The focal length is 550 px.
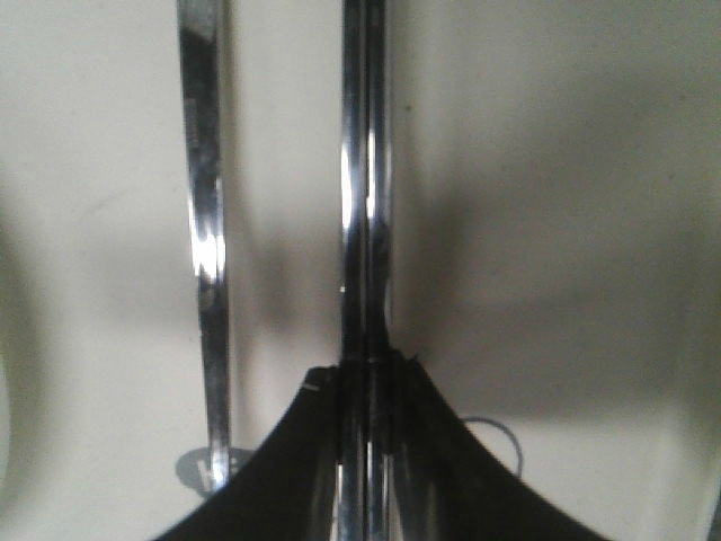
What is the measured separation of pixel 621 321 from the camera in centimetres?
12.5

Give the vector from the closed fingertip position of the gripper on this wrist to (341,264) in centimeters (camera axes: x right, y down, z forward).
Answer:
(-0.6, -3.0, 0.7)

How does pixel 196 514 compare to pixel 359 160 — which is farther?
pixel 359 160

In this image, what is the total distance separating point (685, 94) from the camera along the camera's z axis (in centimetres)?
11.0

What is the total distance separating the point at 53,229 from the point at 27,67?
0.035 m

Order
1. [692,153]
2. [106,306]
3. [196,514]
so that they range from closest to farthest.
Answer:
[196,514] < [692,153] < [106,306]

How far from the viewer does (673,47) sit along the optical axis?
10.7 centimetres

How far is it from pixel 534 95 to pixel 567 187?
0.067 feet

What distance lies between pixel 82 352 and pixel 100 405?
0.61 inches

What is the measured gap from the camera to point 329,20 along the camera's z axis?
11.1 centimetres

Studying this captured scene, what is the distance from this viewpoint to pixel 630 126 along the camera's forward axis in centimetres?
11.2

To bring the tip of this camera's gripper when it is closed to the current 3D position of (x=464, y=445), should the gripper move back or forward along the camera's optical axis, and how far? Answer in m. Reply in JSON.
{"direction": "back", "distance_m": 0.035}

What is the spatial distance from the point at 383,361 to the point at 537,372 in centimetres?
3.7

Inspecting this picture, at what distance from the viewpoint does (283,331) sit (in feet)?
0.438

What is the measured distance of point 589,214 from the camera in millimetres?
119

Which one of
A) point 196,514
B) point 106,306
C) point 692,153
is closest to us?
point 196,514

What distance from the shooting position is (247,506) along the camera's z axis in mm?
68

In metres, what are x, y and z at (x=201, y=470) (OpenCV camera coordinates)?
(-0.041, 0.057, 0.148)

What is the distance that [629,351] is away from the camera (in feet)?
0.418

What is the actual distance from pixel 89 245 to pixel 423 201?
7.8 cm

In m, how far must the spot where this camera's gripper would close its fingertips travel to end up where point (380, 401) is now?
0.009

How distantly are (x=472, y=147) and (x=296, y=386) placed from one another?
0.233ft

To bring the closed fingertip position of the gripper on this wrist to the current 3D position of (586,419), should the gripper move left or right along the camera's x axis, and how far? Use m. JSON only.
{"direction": "right", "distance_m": 0.052}

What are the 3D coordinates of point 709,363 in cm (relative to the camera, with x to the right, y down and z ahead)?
(7.9, 2.4, 12.5)

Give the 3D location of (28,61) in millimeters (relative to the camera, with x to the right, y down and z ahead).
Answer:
(-69, -41, 118)

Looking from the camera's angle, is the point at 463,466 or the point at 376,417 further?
the point at 376,417
